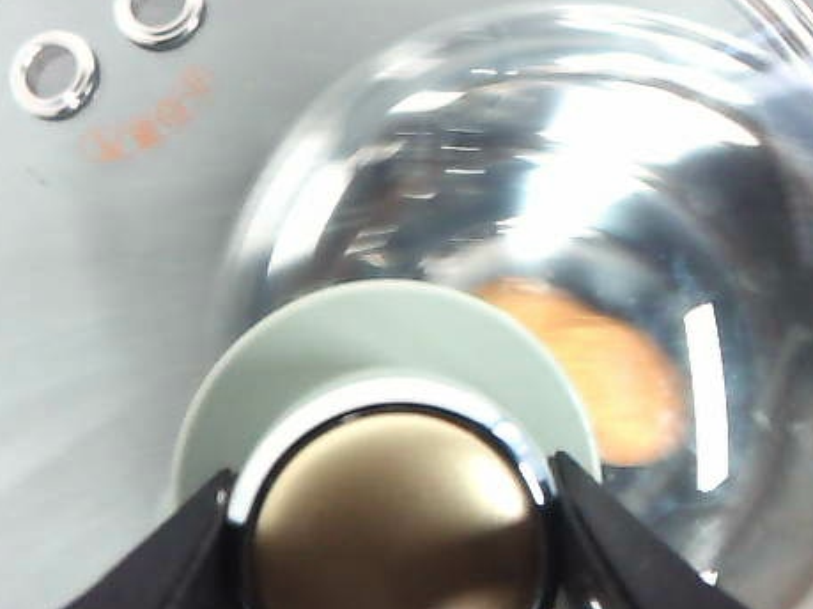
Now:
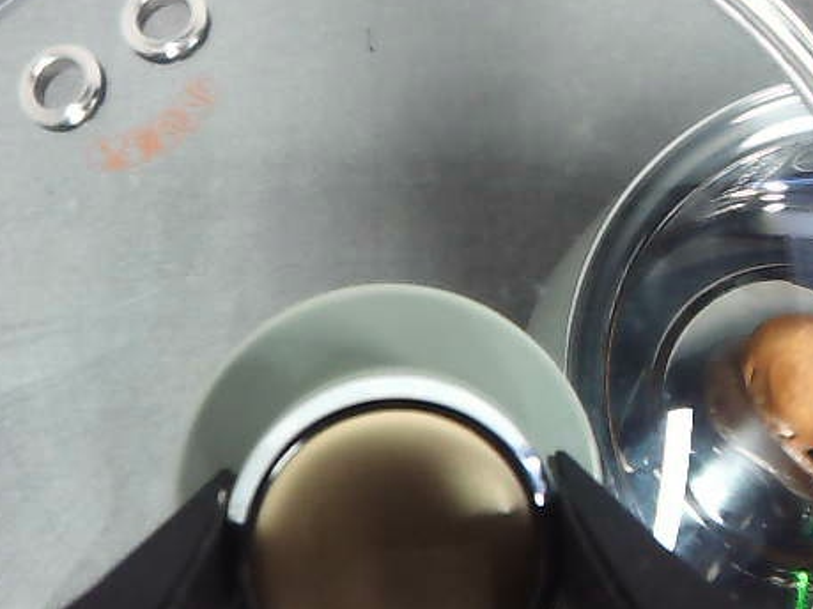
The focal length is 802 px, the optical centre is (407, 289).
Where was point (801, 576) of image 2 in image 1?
hidden
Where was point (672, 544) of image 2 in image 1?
hidden
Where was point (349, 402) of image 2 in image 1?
moved
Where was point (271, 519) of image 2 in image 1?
moved
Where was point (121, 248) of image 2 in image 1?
out of view
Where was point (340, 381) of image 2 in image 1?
moved
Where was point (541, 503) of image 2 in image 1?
on the gripper
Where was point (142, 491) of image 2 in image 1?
out of view
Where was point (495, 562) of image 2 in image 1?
on the gripper
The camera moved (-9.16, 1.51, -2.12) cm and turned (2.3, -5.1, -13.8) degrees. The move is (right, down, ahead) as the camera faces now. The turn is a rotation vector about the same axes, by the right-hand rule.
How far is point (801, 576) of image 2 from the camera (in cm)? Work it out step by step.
Match in image 1: hidden, so can't triangulate
Depth: about 33.5 cm
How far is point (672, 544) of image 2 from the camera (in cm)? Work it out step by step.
Match in image 1: hidden, so can't triangulate
Depth: about 34.0 cm
